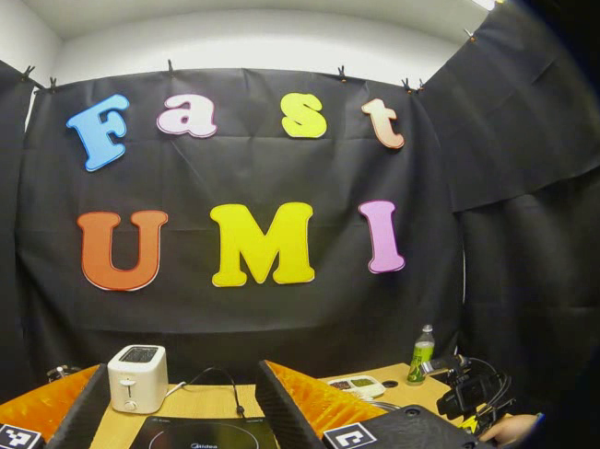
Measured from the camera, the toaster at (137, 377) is 47.6cm away.
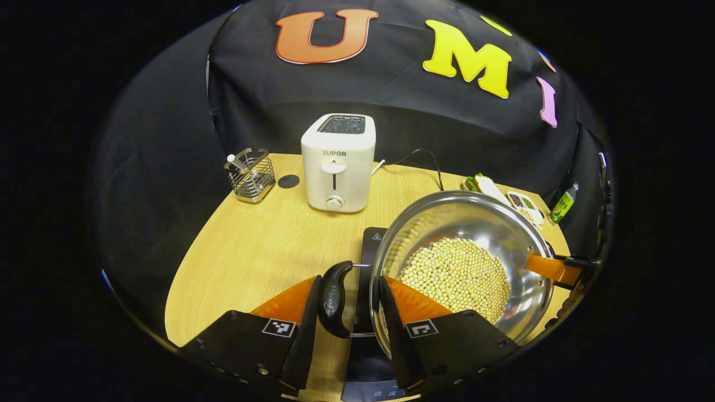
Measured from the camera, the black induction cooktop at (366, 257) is 22.5cm away.
